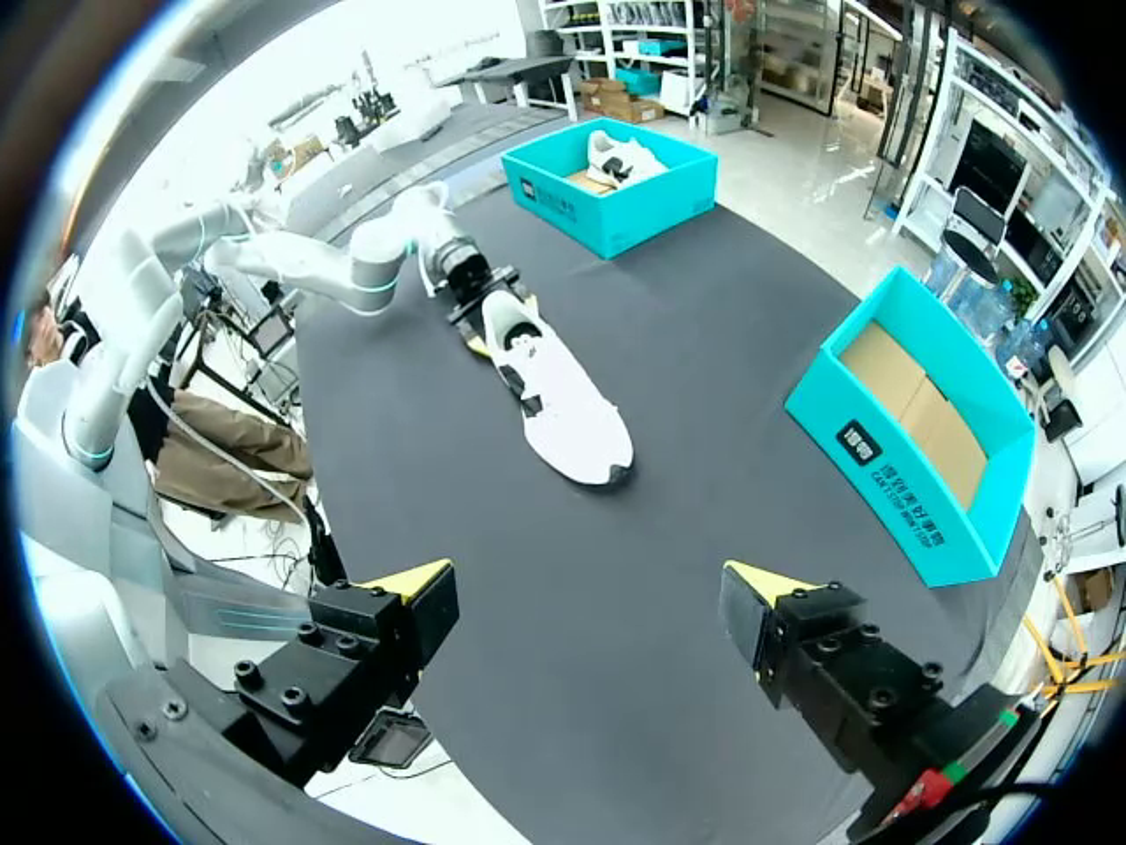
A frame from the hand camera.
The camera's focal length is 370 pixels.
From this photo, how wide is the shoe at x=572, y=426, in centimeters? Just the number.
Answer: 9.6
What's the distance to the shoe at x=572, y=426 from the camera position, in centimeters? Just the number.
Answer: 43.9
